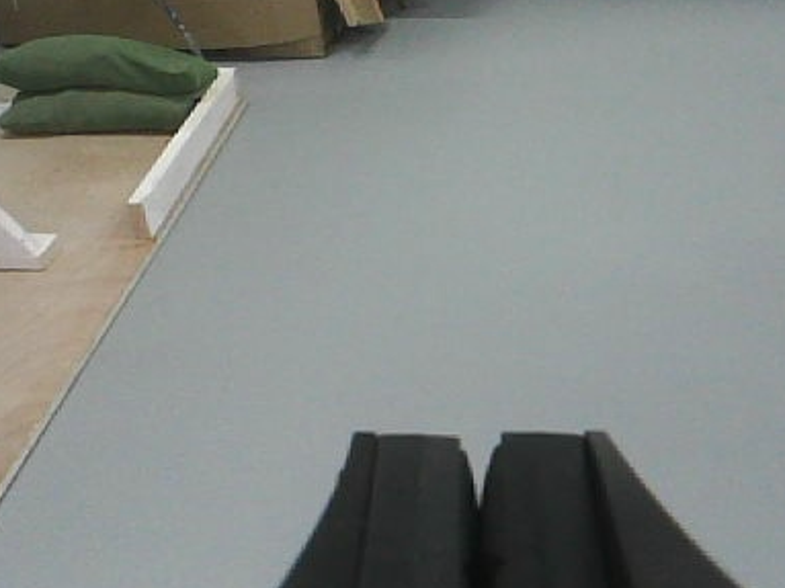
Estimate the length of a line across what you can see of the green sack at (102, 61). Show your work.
True span ≈ 11.5 cm
Opposite edges: (102, 87), (103, 36)
Span in the image = √((103 - 102)² + (87 - 36)²) = 51 px
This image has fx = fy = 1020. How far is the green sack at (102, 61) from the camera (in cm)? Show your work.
Depth = focal length · true span / span in the image = 1020 · 11.5 / 51 = 230.0 cm
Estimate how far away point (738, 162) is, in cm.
215.3
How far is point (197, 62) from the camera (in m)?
2.296
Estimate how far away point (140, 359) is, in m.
1.618
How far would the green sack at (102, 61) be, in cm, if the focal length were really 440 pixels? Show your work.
Depth = focal length · true span / span in the image = 440 · 11.5 / 51 = 99.2 cm
